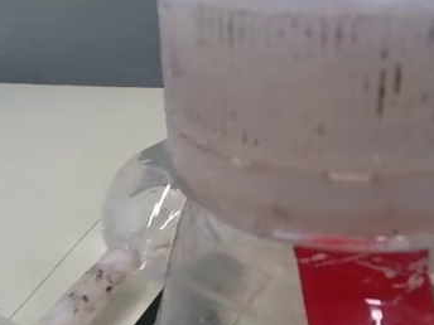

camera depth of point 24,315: 11 inches
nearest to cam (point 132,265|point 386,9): point 386,9
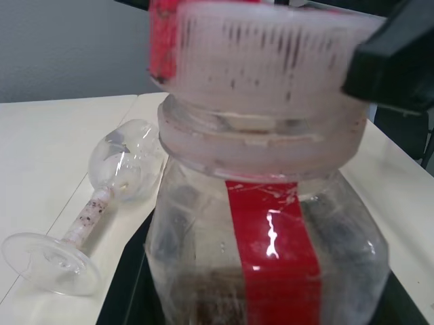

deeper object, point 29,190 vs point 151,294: point 29,190
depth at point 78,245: 9 inches
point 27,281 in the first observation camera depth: 12 inches
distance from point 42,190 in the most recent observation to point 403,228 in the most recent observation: 15 inches
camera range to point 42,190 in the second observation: 13 inches
